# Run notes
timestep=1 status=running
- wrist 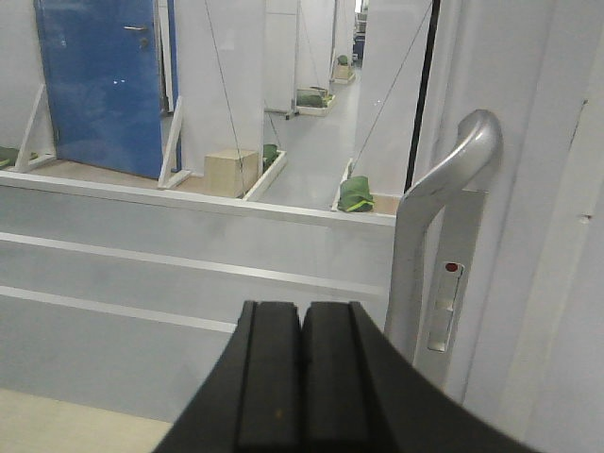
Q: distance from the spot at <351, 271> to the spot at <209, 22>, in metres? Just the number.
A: 0.234
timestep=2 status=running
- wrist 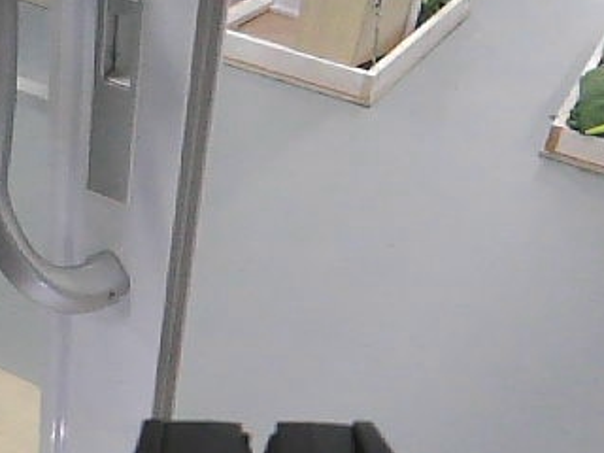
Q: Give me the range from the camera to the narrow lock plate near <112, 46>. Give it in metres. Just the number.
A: 0.448
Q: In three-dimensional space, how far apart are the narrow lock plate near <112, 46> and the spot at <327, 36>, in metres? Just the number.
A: 2.409
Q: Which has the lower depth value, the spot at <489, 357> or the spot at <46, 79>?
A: spot at <46, 79>
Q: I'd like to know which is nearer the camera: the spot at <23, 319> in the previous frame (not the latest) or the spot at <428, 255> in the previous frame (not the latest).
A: spot at <428, 255> in the previous frame (not the latest)
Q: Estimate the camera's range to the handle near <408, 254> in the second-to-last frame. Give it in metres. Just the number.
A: 0.328
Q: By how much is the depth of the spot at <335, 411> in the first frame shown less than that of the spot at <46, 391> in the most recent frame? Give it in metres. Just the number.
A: 0.517
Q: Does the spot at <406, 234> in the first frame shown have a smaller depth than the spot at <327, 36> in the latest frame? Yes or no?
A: yes
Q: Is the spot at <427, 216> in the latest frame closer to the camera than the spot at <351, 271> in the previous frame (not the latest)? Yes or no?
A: no
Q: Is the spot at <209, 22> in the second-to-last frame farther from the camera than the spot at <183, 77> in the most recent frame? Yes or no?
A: no
